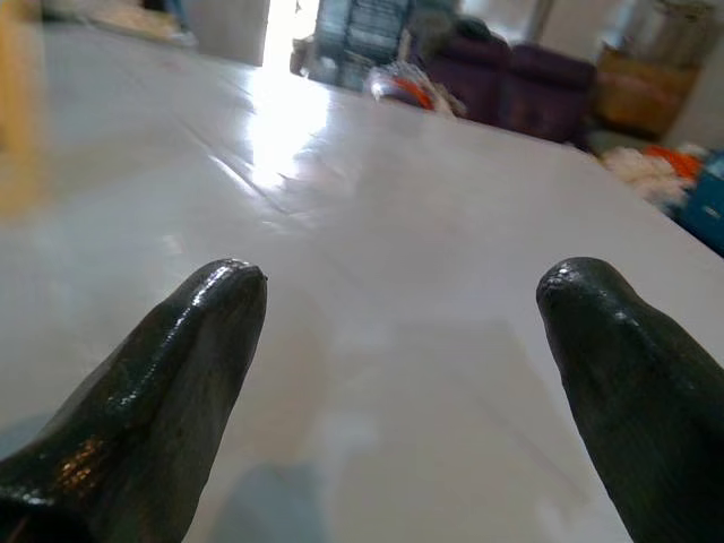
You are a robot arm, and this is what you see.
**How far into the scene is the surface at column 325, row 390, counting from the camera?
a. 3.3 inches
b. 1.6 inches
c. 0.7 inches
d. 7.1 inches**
d.

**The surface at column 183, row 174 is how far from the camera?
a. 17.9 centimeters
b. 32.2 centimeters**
b.

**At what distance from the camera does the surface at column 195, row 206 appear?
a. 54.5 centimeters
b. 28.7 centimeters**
b.

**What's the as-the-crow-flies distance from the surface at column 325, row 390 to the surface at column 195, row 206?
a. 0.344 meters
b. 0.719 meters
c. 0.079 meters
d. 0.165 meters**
d.

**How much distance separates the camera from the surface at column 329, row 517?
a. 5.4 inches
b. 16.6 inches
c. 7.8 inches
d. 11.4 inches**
a.

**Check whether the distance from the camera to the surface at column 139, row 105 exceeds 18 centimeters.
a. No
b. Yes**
b.

